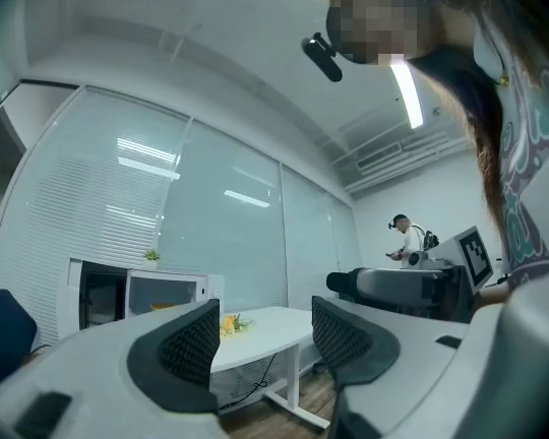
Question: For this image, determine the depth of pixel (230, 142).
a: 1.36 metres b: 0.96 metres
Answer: a: 1.36 metres

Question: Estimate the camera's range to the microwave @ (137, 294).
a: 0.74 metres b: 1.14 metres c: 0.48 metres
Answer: c: 0.48 metres

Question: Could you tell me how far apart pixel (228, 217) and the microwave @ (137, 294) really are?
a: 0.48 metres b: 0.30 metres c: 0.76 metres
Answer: c: 0.76 metres

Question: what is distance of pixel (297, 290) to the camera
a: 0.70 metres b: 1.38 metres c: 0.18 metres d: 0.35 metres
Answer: b: 1.38 metres

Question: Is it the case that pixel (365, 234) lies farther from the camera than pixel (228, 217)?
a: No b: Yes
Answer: b: Yes

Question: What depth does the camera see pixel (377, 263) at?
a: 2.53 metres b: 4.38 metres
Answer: a: 2.53 metres

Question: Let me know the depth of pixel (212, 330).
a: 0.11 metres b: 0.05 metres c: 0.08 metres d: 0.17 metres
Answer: c: 0.08 metres

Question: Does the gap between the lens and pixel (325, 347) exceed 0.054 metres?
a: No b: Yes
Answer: b: Yes

